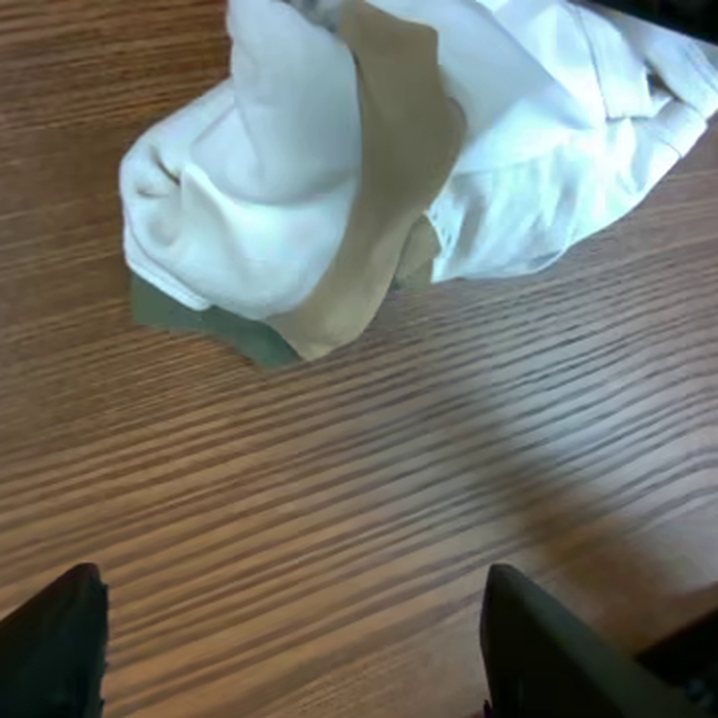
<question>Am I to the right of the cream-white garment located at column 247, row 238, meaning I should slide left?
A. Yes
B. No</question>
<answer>A</answer>
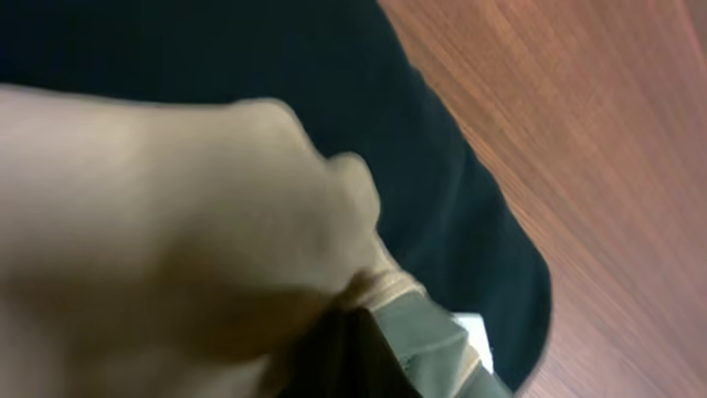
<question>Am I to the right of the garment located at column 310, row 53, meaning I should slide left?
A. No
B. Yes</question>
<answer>B</answer>
